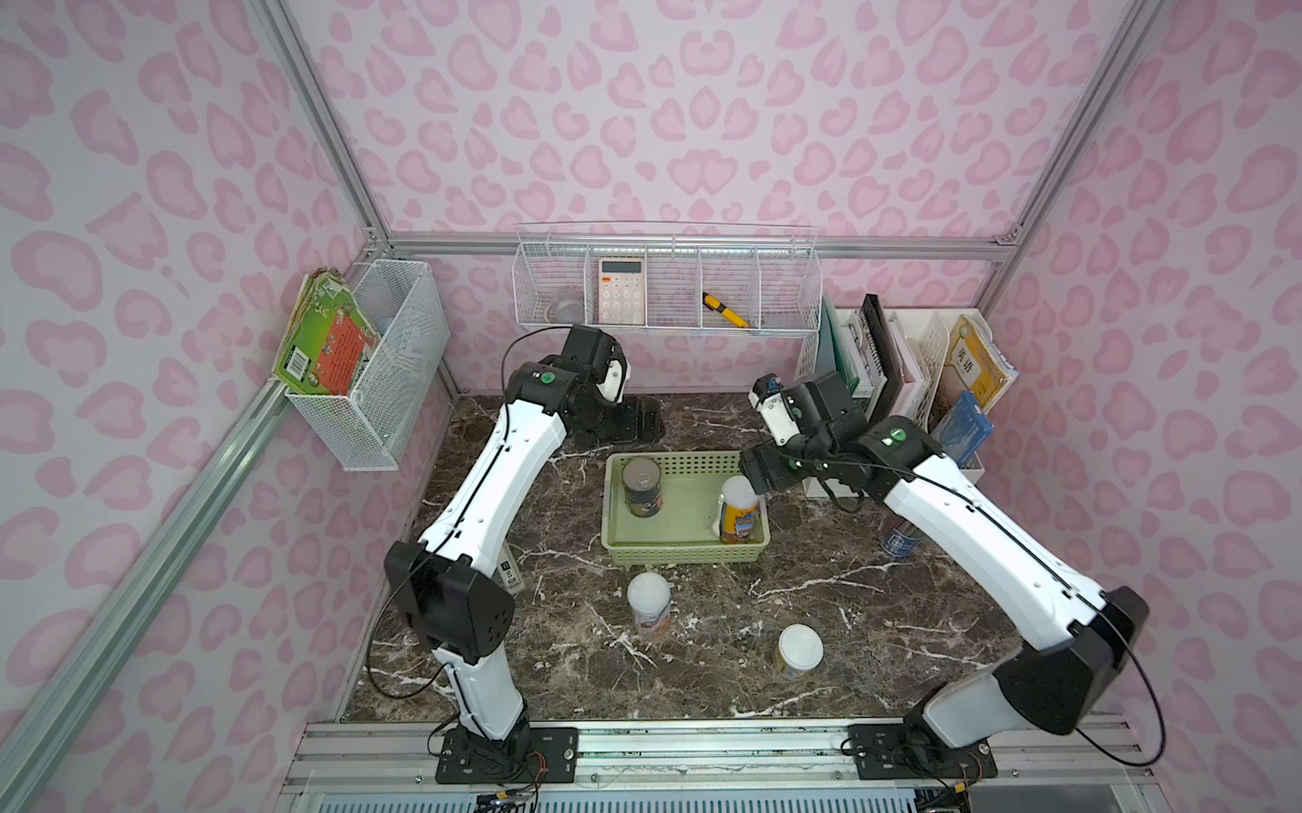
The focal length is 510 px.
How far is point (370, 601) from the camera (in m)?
0.952
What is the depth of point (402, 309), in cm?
81.7
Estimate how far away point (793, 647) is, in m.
0.781
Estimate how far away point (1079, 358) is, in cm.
86.0
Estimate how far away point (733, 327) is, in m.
0.990
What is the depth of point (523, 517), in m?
1.018
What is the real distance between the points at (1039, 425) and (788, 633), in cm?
62.7
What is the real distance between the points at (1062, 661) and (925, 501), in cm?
15.7
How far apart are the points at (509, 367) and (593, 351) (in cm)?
66.2
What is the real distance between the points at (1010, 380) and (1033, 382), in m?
0.125
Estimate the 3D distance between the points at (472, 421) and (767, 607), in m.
0.773
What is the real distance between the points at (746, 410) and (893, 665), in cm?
59.9
